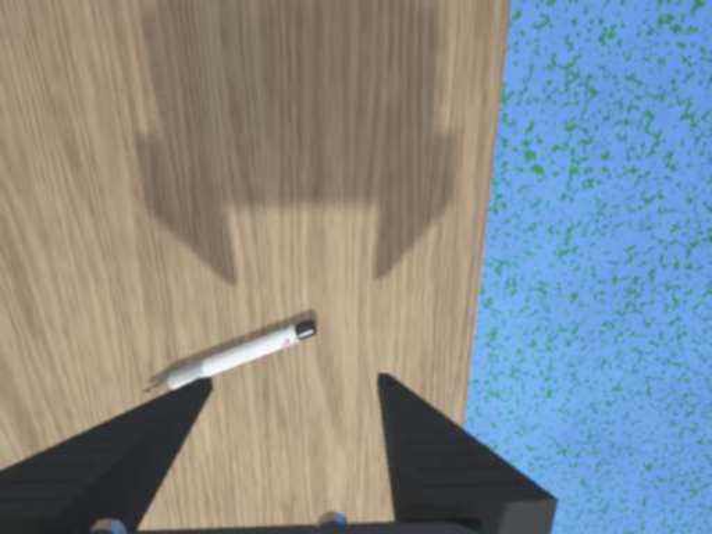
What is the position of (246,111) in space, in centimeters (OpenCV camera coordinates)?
(-4.6, -6.5, 11.8)

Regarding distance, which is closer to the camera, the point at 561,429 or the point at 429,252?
the point at 429,252

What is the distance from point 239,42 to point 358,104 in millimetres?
52

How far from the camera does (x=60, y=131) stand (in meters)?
0.115

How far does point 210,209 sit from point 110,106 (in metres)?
0.054

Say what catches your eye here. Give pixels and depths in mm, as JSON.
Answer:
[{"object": "pen", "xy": [237, 355], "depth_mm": 135}]

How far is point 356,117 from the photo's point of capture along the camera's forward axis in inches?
4.75

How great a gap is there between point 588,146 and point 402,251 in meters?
0.098

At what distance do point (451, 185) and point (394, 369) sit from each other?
0.098m

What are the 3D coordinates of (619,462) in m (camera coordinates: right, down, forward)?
(0.168, 0.124, 0.178)

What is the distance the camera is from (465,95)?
121 millimetres

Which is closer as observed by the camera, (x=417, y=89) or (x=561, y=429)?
(x=417, y=89)

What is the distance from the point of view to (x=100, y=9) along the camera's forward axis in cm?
10.6

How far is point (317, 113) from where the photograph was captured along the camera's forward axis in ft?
0.392

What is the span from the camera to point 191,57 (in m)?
0.112

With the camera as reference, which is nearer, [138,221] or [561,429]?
[138,221]

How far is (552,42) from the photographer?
0.119m

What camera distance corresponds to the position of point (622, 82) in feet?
0.408
